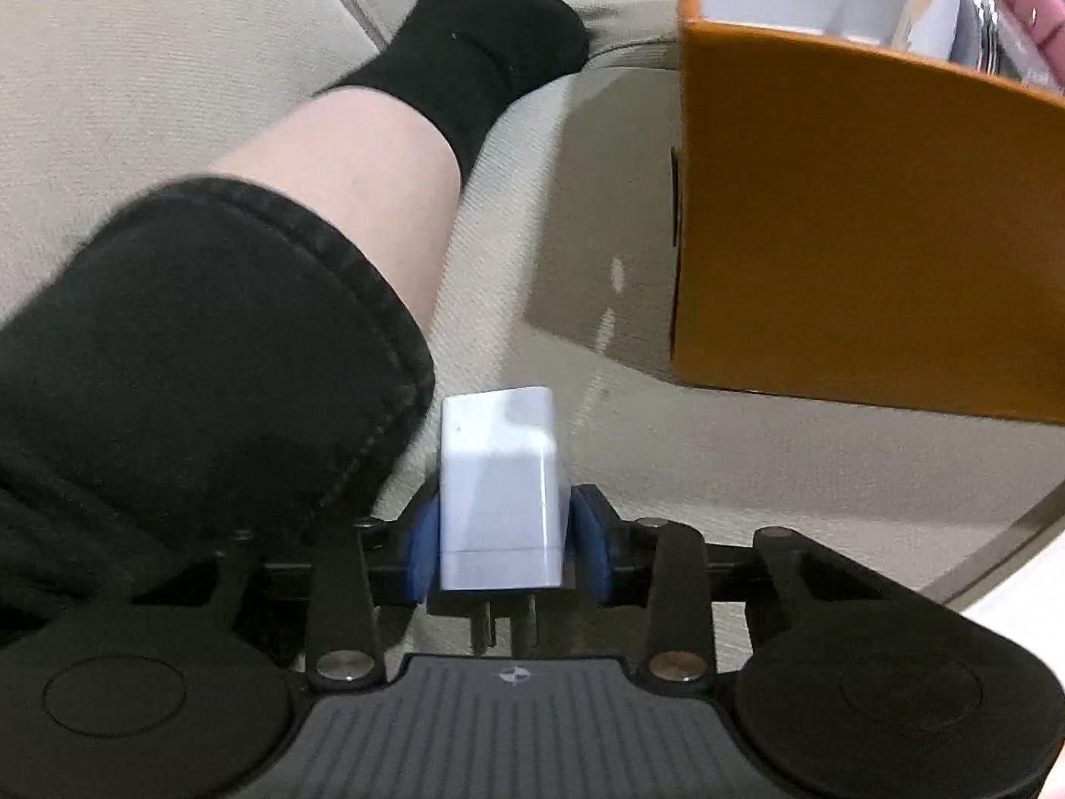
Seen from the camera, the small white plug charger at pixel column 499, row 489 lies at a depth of 0.133m.
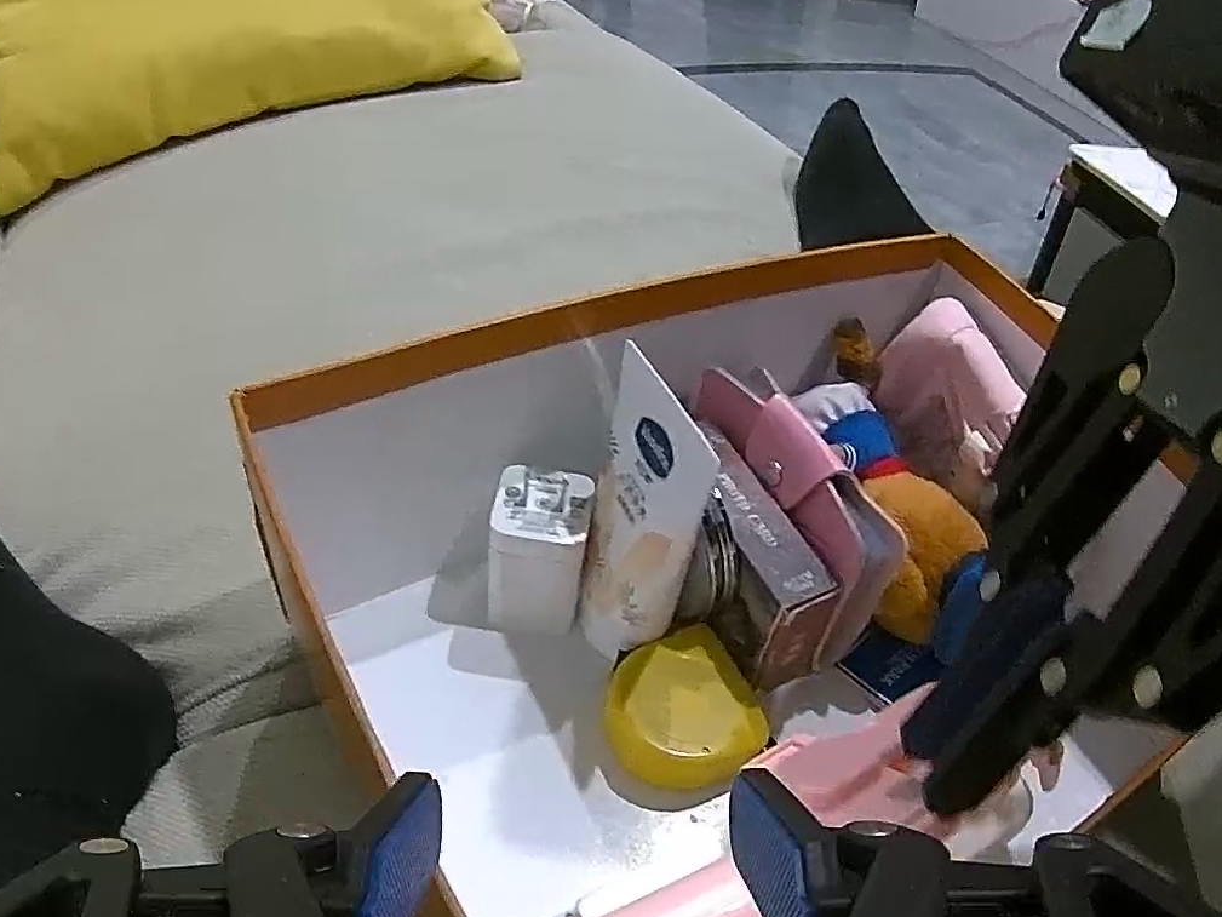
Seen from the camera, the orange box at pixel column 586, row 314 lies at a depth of 0.279m.
